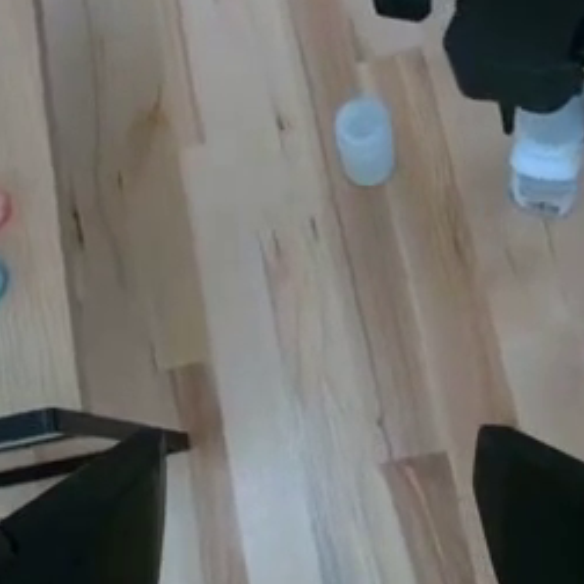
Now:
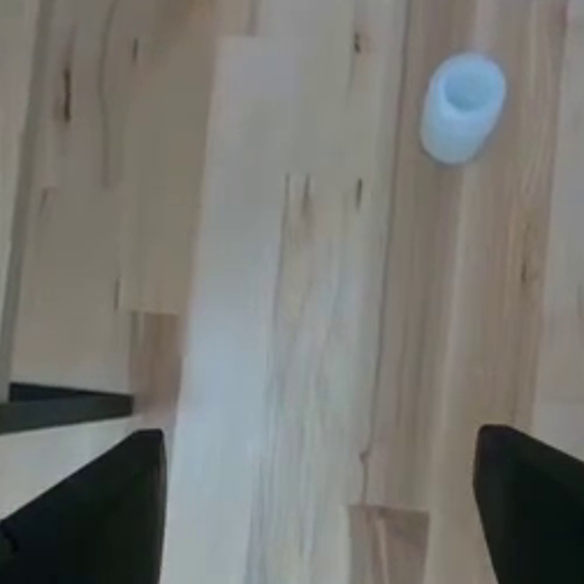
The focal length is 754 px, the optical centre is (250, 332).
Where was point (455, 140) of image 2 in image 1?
[368, 163]
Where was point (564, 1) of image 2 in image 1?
[419, 48]
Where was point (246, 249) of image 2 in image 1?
[242, 295]
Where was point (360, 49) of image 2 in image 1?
[284, 128]
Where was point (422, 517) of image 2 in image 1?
[441, 456]
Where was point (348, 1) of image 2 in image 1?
[265, 98]
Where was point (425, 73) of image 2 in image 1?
[331, 125]
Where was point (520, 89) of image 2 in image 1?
[408, 118]
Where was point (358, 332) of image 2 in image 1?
[345, 329]
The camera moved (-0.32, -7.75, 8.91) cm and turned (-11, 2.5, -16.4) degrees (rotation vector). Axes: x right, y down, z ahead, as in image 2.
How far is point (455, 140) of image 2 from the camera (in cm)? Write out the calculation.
In image 1: (368, 163)
Lens distortion: small
Without the rotation = (368, 163) rotated by (11, -2.5, 16.4) degrees = (407, 45)
Disparity in y = 45 − 140 = -95 px
Pixels from centre = 45 − 332 = -287 px
Depth = (focal length × move down − pixels from centre × move ahead) / disparity = (754 × (-7.75) − (-287) × 8.91) / (-95) = (-5843.5 − (-2557.17)) / (-95) = -3286.33 / (-95) = 34.6 cm
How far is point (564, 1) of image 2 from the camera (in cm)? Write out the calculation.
In image 1: (419, 48)
Lens distortion: small
Without the rotation = (419, 48) rotated by (11, -2.5, 16.4) degrees = (499, -64)
Disparity in x = 499 − 564 = -65 px
Pixels from centre = 499 − 250 = 249 px
Depth = (focal length × move right − pixels from centre × move ahead) / disparity = (754 × (-0.32) − 249 × 8.91) / (-65) = (-241.28 − 2218.59) / (-65) = -2459.87 / (-65) = 37.8 cm
